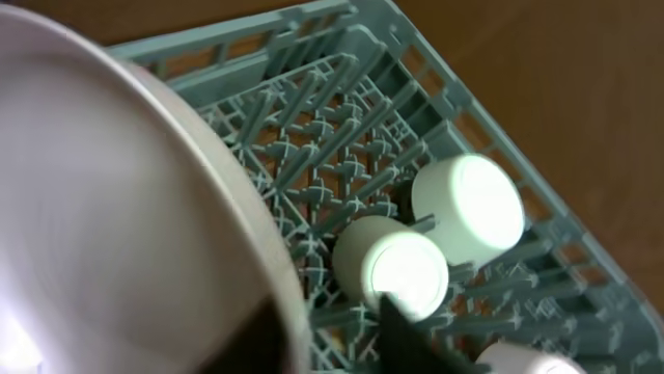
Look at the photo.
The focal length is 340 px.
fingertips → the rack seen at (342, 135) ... 207 millimetres
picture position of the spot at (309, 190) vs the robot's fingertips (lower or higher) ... higher
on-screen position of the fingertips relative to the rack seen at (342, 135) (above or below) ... below
